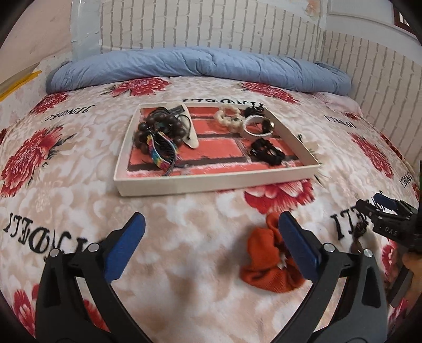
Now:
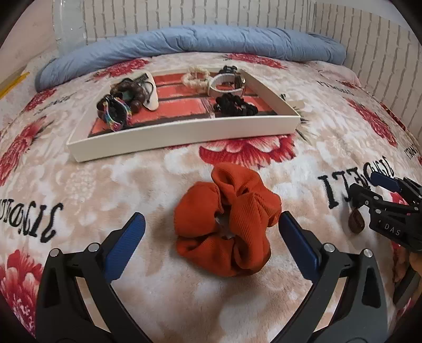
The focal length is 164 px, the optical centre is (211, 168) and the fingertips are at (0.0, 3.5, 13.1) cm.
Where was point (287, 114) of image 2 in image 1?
[310, 164]
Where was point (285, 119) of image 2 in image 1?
[309, 168]
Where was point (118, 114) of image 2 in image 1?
[163, 151]
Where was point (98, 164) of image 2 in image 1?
[147, 202]
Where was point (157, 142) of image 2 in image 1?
[210, 187]
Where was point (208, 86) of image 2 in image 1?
[242, 128]
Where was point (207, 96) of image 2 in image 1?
[239, 136]
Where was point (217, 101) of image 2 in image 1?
[253, 146]
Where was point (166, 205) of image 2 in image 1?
[226, 244]
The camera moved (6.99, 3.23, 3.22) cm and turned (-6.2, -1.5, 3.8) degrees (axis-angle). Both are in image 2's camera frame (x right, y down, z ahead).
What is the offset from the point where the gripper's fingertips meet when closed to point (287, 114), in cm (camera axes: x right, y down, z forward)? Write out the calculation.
In image 1: (310, 164)
Lens distortion: too large to triangulate
Depth by eye ≈ 23.9 cm
Right of the camera ≈ 12.6 cm
Down from the camera ≈ -8.9 cm
Offset = (right, down, depth) − fingertips = (12.6, -8.9, 23.9) − (0.0, 3.5, 13.1) = (12.6, -12.4, 10.8) cm
If I closed now, would that point be between the fingertips? no
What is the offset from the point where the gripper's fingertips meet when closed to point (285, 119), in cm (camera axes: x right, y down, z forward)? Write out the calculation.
In image 1: (309, 168)
Lens distortion: too large to triangulate
Depth by eye ≈ 20.6 cm
Right of the camera ≈ 10.5 cm
Down from the camera ≈ -6.9 cm
Offset = (right, down, depth) − fingertips = (10.5, -6.9, 20.6) − (0.0, 3.5, 13.1) = (10.5, -10.4, 7.5) cm
If I closed now, would that point be between the fingertips? no
